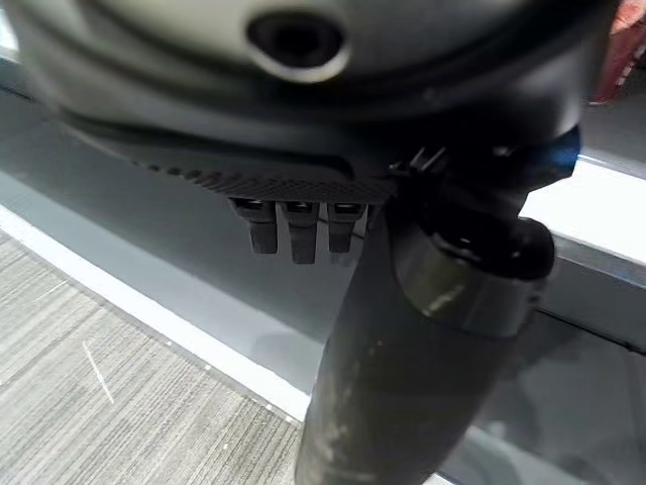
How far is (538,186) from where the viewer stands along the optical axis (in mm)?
65

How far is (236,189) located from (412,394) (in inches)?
2.47

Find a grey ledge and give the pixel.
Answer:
[152, 231]

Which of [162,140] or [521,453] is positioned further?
[521,453]

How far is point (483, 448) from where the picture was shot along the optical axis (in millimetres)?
345

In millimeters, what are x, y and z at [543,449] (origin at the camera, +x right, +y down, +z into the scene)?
(231, 218, 343)

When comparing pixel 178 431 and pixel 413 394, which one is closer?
pixel 413 394

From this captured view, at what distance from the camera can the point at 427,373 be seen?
6.3cm

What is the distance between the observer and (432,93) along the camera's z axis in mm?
48

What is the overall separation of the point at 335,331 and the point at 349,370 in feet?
0.038

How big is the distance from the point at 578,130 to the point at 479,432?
1.269ft

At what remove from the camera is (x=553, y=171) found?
6.3cm

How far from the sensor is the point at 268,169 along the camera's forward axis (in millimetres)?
64

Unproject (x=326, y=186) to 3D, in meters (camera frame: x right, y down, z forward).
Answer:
(-0.003, -0.016, 0.071)

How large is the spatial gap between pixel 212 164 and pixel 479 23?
0.051 meters

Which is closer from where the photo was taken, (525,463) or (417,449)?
(417,449)

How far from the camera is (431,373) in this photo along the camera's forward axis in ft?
0.207

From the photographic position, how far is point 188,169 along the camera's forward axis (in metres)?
0.064
